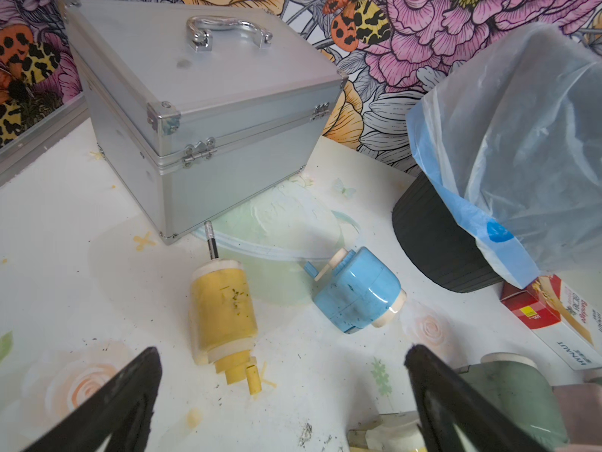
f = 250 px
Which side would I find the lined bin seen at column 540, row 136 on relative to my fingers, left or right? Pretty sure it's right.
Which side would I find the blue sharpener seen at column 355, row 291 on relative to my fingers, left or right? Pretty sure it's right.
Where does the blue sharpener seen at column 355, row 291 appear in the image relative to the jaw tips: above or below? The blue sharpener seen at column 355, row 291 appears above the jaw tips in the image.
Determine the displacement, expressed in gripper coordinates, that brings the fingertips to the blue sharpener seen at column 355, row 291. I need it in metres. It's 0.068 metres right, 0.089 metres down and 0.135 metres forward.
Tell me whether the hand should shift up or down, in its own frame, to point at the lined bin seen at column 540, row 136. In the gripper frame, the vertical direction toward the lined bin seen at column 540, row 136 is up.
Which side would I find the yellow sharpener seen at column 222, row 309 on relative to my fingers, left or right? Pretty sure it's left.
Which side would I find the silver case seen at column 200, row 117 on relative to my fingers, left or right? Pretty sure it's left.
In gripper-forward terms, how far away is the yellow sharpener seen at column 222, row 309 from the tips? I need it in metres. The yellow sharpener seen at column 222, row 309 is 0.078 metres ahead.
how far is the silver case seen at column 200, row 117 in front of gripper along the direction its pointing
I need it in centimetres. Around 14.5 centimetres to go.
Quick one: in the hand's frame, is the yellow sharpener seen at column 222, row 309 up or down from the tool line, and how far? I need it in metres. You'd move 0.053 metres down.
